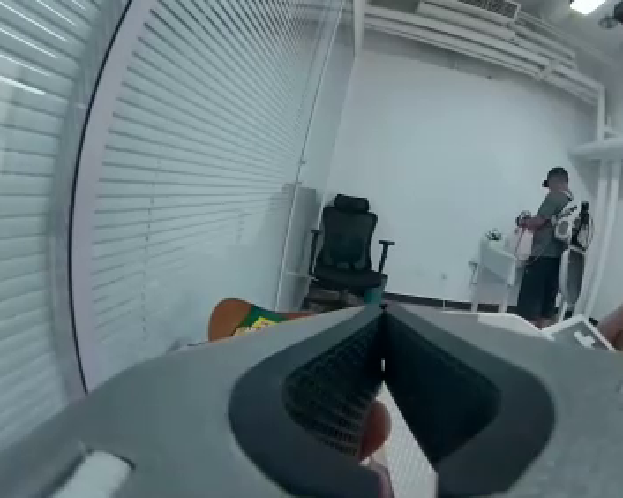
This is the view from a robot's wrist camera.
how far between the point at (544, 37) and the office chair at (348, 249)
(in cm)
297.2 cm
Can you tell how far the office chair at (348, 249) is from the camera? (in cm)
245.4 cm
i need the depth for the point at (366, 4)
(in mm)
1723 mm
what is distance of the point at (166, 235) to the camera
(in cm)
54.0 cm
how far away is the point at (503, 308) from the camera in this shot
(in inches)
81.0 in
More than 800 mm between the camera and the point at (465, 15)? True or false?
True
